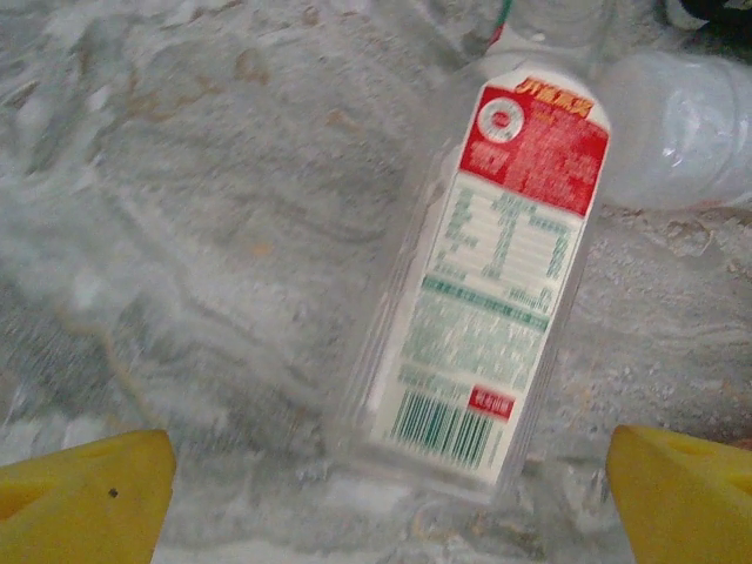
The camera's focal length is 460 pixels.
Prompt: How far away is the red label seen at [534, 143] from the hand's fingertips?
Response: 0.10 m in a straight line.

Prompt: how far is the bottle seen at [679, 108] away from the gripper tips
Response: Distance is 0.14 m.

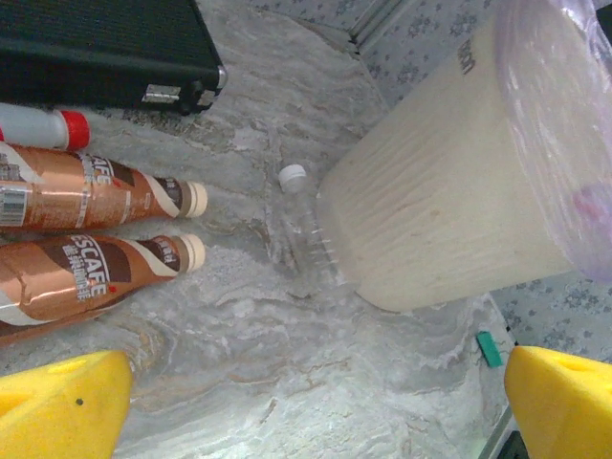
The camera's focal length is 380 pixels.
Prompt: How far away is the black case seen at [98, 53] from the hand's fingertips?
Response: 0.32 m in a straight line.

Prompt: how far is the red cap seen at [77, 124] away from the gripper tips
Response: Distance is 0.30 m.

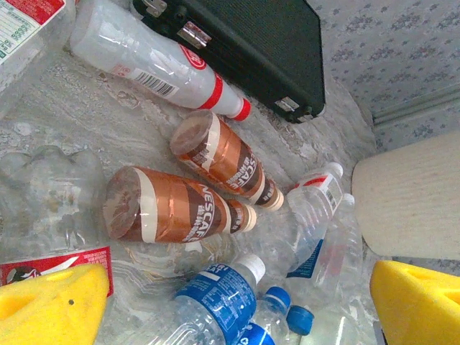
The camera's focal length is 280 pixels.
Prompt: How far away is the orange-brown bottle seen at [152, 206] from the hand's fingertips?
Response: 0.12 m in a straight line.

Prompt: how far is the red label seen at [19, 271] away from the gripper tips
Response: Distance is 0.13 m.

